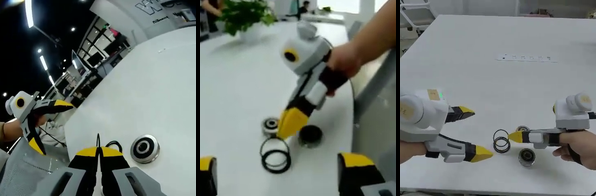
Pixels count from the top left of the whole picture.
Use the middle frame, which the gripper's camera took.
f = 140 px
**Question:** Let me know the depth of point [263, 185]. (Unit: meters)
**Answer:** 0.182m

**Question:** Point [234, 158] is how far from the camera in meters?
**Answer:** 0.213m

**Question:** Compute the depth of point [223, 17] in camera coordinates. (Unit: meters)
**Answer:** 0.656m

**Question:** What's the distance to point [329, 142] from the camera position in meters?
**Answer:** 0.255m

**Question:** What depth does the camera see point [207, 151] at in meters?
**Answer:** 0.214m

